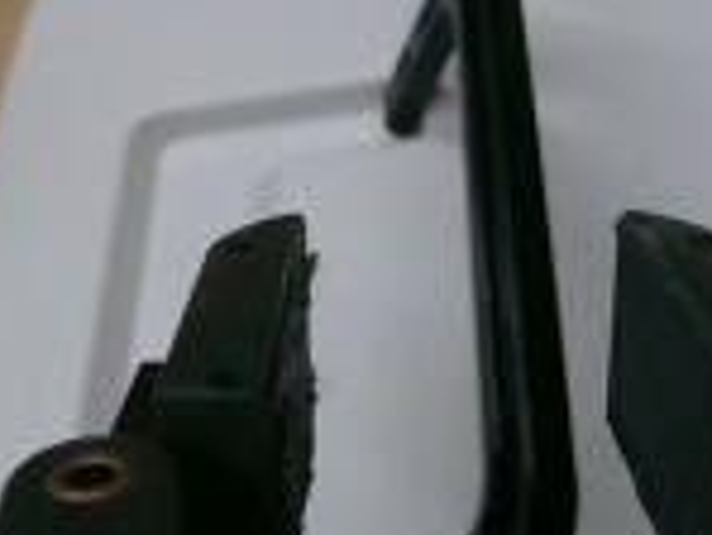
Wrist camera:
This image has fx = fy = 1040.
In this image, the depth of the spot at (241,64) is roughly 0.210 m.
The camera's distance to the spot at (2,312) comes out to 0.193 m.
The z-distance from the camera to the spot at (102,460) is 0.071 m.
